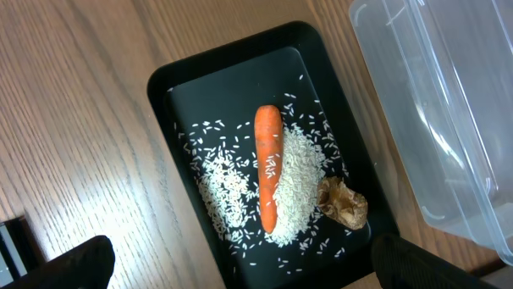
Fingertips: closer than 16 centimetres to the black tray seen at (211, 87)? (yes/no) No
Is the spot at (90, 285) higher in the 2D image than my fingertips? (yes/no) No
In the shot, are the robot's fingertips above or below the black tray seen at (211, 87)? Below
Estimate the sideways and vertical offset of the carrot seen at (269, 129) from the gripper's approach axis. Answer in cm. Right by 2.7 centimetres / down by 3.5 centimetres
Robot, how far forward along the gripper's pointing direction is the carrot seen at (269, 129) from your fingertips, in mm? 200 millimetres
